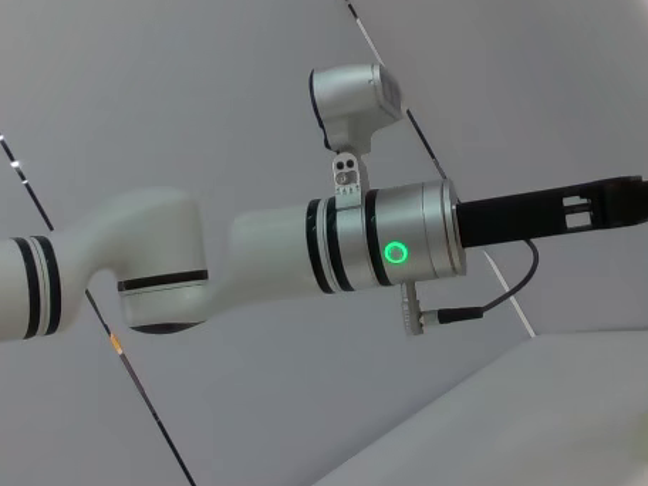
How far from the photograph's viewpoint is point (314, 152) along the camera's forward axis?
0.928m

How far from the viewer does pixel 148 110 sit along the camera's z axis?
867 mm

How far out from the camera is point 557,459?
2.129 feet

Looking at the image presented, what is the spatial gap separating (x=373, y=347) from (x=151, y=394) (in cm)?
24.1

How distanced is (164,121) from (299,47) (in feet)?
0.571

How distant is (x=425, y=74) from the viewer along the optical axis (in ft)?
2.989

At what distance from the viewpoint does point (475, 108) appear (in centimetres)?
87.0

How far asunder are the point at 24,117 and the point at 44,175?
60mm

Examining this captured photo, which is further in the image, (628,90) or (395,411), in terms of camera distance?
(395,411)

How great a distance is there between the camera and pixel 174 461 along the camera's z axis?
840 millimetres

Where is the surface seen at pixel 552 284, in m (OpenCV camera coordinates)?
(0.238, 0.043, 0.917)

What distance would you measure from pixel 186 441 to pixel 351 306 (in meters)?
0.221

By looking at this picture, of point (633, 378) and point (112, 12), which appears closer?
point (633, 378)

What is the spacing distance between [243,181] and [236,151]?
32 millimetres

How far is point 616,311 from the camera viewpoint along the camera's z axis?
0.855 meters

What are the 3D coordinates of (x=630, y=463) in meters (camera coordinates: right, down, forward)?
(0.202, 0.146, 0.589)

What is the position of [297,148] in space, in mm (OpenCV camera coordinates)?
(-28, -102, 921)

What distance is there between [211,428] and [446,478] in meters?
0.252

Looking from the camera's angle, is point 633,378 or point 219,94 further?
point 219,94

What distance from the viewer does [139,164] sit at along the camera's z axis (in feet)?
2.820

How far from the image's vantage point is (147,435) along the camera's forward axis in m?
0.832
